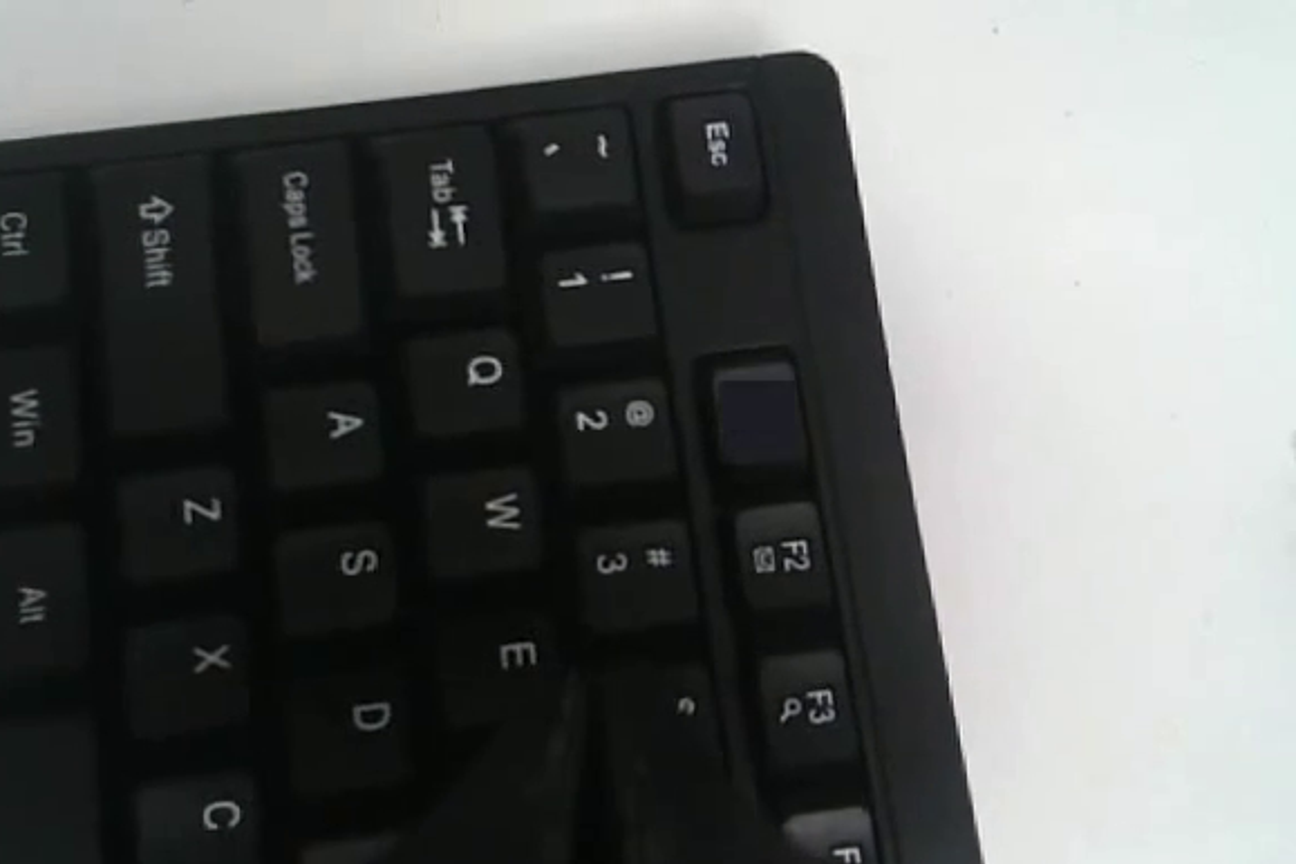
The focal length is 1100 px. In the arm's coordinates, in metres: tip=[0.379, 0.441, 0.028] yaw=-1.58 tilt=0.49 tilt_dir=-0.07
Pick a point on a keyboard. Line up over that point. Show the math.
Keyboard: at (298, 435)
Going straight down, the gripper lands at: (583, 781)
Error right in the picture ≈ -0.037 m
Error up in the picture ≈ 0.044 m
Picture right, in the arm's axes = (cos(yaw), sin(yaw)) = (cos(-1.58), sin(-1.58)) = (-0.009, -1.000)
Picture up, in the arm's axes = (-sin(yaw), cos(yaw)) = (1.000, -0.009)
Move = error right × picture right + error up × picture up = -0.037 × (-0.009, -1.000) + 0.044 × (1.000, -0.009) = (0.044, 0.037) m
New position = tip + move = (0.379, 0.441) + (0.044, 0.037) = (0.423, 0.478) m
Distance to move = √(0.044² + 0.037²) = 0.057 m
Lined up before the move (within 0.02 m)? 0.057 ≥ 0.02, so no
